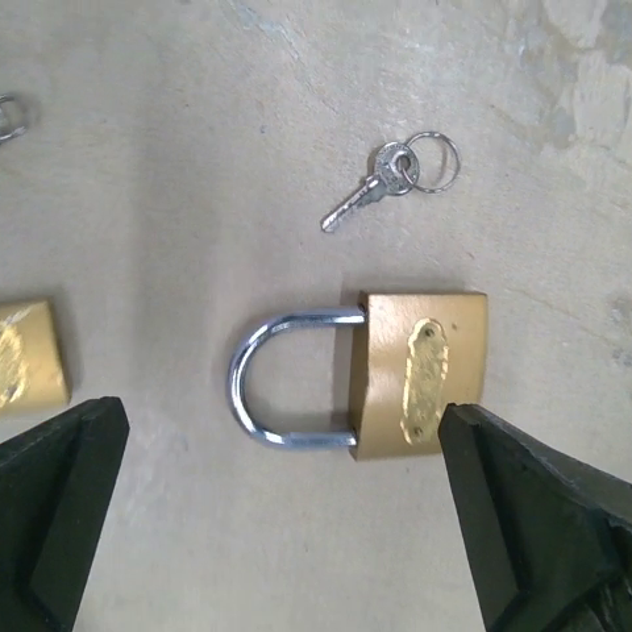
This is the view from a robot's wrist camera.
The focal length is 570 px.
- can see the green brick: No.
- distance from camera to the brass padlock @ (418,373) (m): 0.22
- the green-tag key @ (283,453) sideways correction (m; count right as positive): Not in the image.
